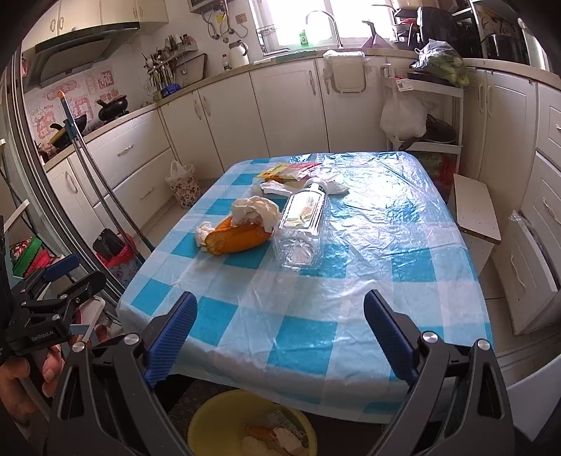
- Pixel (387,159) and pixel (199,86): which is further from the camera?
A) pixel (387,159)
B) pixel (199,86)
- B) pixel (199,86)
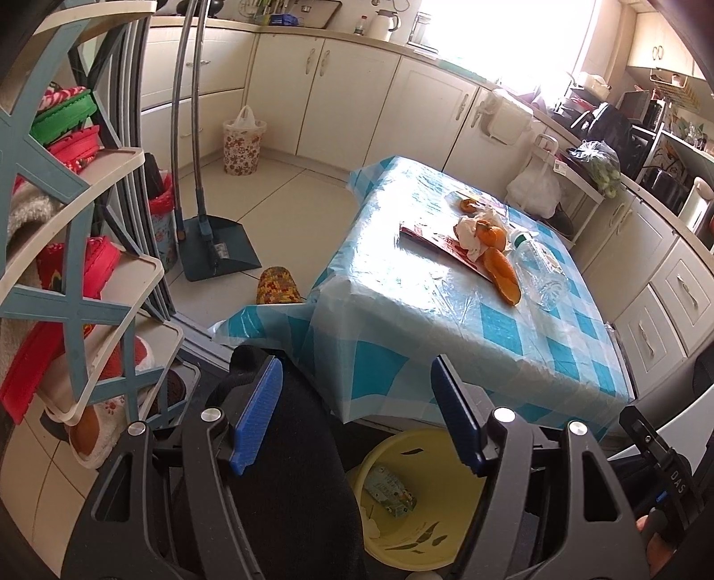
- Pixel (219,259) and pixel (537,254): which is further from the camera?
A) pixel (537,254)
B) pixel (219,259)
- B) pixel (219,259)
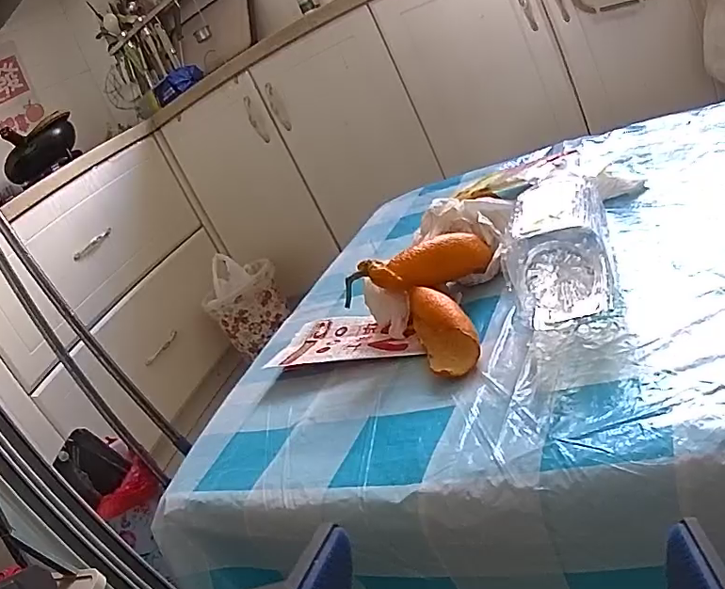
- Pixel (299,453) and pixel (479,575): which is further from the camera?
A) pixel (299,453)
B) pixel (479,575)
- A) pixel (299,453)
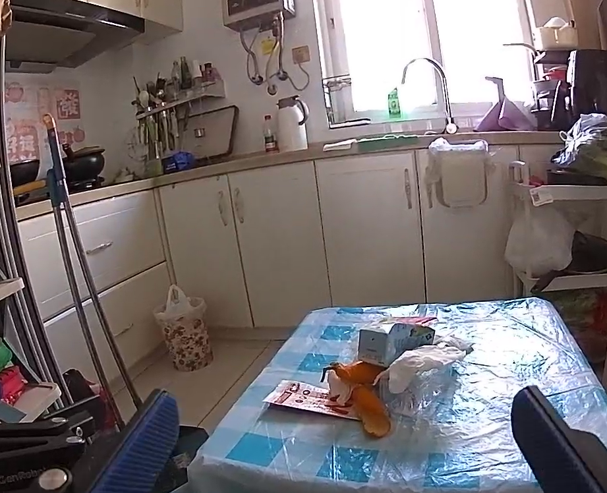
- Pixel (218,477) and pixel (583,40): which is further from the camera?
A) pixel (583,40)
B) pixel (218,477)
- A) pixel (583,40)
